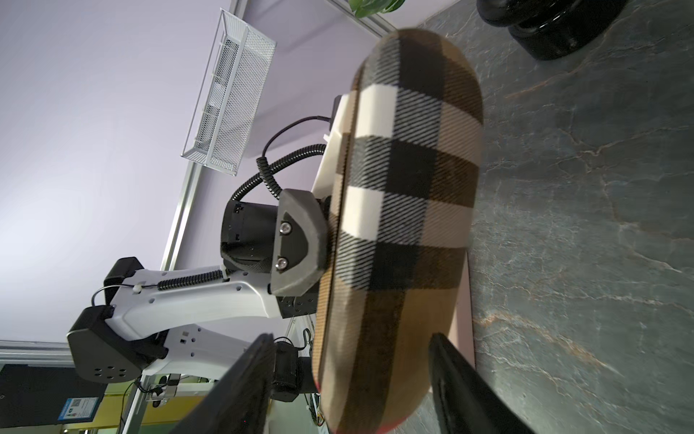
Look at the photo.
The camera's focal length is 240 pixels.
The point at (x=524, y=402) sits 0.221 metres from the camera.
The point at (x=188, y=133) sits 0.531 metres from the camera.
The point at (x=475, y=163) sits 0.088 metres from the camera.
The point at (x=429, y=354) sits 0.087 metres from the camera.
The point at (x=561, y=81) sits 0.258 metres from the camera.
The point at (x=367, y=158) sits 0.078 metres from the camera.
